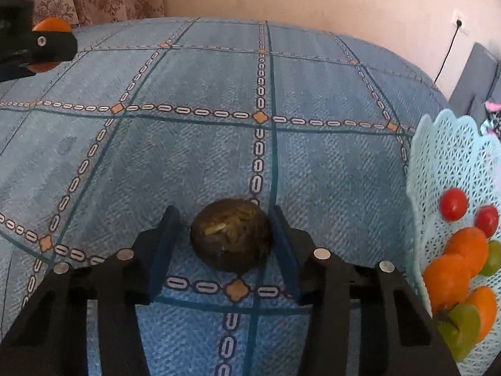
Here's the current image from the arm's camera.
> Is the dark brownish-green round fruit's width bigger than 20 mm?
yes
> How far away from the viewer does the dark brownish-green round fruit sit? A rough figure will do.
96 mm
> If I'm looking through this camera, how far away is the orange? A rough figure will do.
93 mm
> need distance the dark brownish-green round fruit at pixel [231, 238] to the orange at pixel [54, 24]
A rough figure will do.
161 mm
